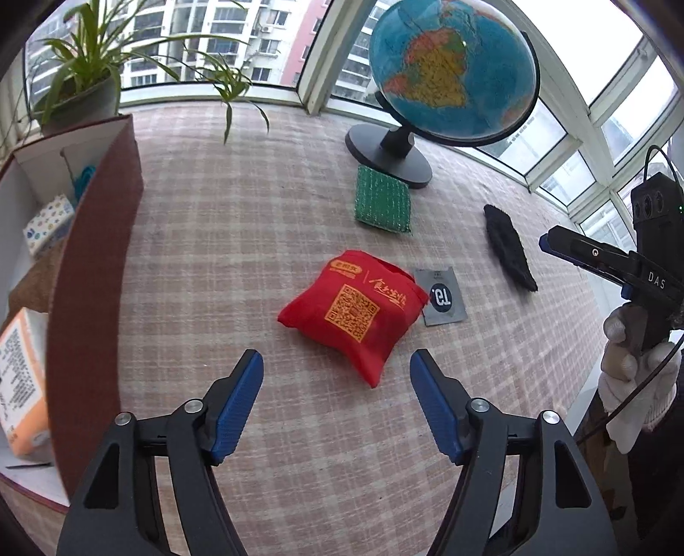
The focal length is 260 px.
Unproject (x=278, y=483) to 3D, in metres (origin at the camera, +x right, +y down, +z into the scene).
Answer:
(-0.048, 0.162, 0.166)

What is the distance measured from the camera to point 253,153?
320 mm

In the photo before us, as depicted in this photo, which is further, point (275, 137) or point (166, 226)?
point (275, 137)

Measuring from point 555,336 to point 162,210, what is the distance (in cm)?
71.2

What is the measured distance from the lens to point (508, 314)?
1.205 feet

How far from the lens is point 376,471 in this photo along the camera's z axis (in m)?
0.20

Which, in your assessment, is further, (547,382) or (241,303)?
(547,382)

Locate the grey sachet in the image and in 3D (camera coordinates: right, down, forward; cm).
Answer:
[443, 297], at (13.5, 1.6, 31.7)

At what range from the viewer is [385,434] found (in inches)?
8.56

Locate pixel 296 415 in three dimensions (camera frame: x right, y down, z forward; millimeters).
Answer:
(-34, 110, 200)

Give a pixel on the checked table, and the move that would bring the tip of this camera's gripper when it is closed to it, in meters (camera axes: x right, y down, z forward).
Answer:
[256,205], offset (-0.092, -0.126, 0.152)

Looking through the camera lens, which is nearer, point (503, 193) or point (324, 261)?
point (324, 261)

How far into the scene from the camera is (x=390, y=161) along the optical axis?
0.41m

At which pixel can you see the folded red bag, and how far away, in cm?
(352, 309), 21.2 cm

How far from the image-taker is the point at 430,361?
101 millimetres

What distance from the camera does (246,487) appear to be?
0.15m

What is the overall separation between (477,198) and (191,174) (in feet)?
1.83

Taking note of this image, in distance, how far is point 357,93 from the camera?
0.44m

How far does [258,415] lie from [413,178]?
0.41 m

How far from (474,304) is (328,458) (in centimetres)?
28.2
